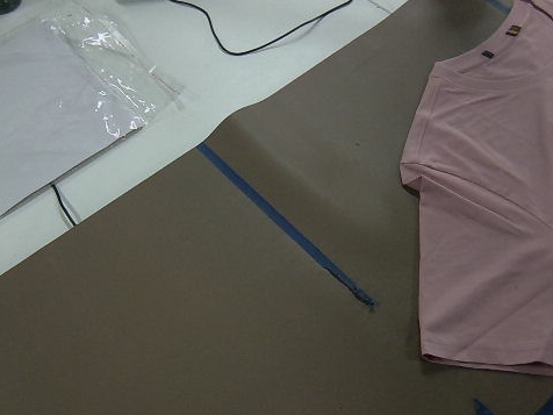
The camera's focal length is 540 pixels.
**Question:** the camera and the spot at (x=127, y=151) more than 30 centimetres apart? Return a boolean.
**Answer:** True

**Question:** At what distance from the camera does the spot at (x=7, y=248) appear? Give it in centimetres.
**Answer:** About 63.8 centimetres from the camera.

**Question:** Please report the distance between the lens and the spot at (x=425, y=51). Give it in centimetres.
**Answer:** Roughly 63.7 centimetres.

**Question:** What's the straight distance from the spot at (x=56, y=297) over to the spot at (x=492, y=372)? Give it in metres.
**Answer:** About 0.380 metres apart.

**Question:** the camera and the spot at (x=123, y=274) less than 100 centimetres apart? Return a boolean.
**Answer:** True

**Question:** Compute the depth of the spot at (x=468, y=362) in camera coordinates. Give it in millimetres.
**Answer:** The spot at (x=468, y=362) sits about 434 millimetres away.

